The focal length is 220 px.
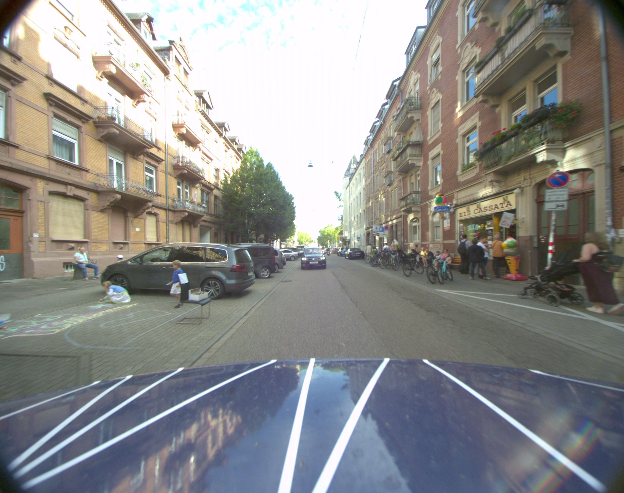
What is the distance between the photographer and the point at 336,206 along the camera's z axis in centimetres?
7307

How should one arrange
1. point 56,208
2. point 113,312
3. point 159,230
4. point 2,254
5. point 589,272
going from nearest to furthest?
point 589,272
point 113,312
point 2,254
point 56,208
point 159,230

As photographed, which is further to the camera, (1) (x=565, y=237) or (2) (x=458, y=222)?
(2) (x=458, y=222)

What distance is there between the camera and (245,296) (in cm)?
775

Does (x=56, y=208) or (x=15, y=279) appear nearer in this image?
(x=15, y=279)

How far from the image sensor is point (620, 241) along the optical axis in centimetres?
568

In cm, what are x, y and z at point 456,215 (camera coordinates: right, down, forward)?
(805, -189, 1230)

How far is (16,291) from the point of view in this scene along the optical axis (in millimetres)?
7587

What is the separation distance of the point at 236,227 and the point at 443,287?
90.4 ft

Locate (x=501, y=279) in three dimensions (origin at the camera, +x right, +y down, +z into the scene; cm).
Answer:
(781, 127, 912)

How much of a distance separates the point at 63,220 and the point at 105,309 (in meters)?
8.70

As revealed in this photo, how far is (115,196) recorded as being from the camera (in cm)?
1218

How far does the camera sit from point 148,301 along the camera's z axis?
22.3 feet

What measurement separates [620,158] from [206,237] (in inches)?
1128

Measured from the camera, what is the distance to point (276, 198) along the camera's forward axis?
23946 millimetres

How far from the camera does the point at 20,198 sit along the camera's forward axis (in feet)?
30.1

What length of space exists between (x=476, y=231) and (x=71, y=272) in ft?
65.8

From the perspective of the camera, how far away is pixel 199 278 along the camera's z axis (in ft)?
21.3

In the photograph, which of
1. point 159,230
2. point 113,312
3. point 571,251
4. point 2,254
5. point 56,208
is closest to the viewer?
point 113,312

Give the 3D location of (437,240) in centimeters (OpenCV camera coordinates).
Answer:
(843, -60, 1490)

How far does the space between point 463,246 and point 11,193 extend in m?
19.5

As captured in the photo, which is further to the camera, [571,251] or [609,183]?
[571,251]

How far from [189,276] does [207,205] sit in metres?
21.4
